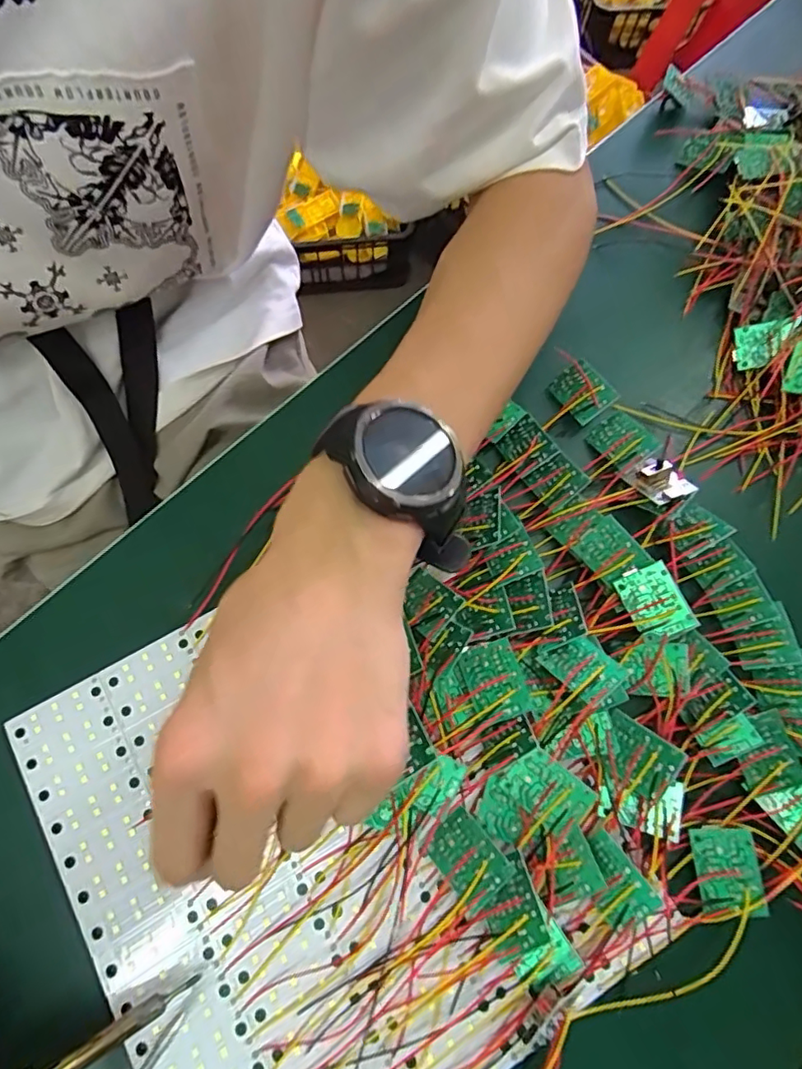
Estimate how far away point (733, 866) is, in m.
0.251
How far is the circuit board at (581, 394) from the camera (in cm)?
32.8
